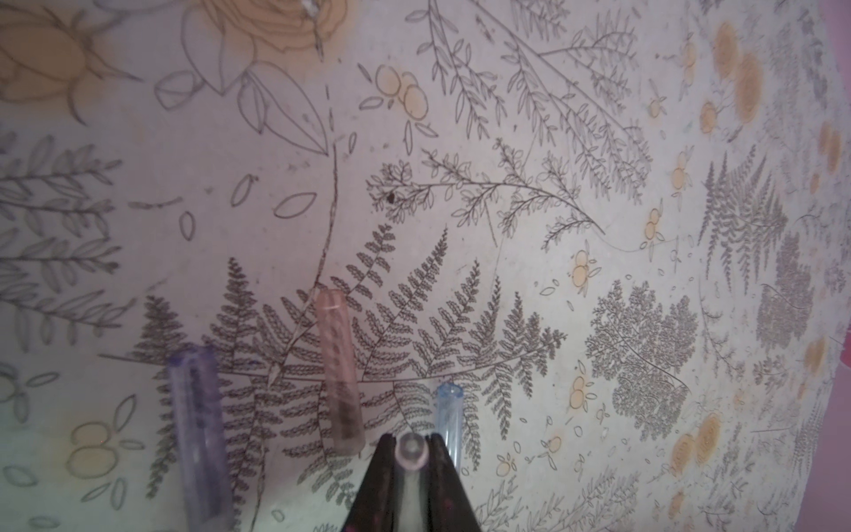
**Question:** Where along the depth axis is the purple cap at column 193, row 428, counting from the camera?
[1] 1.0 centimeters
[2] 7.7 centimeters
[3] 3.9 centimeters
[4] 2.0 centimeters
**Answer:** 2

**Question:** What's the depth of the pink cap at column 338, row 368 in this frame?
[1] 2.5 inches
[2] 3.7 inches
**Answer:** 2

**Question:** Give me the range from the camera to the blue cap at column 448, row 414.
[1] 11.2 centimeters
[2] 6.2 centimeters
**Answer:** 1

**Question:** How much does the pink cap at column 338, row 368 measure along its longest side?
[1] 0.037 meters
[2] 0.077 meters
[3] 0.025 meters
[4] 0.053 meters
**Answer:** 4

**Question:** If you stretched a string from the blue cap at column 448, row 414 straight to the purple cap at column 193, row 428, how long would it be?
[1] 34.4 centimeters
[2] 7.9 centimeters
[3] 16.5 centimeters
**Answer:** 2

